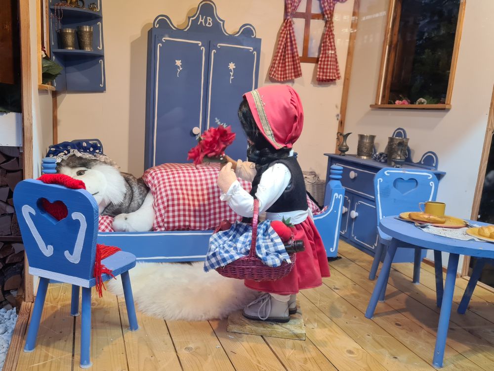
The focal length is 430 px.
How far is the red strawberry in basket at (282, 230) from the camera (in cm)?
174.2
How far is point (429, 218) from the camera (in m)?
2.066
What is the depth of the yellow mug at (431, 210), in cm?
211.7
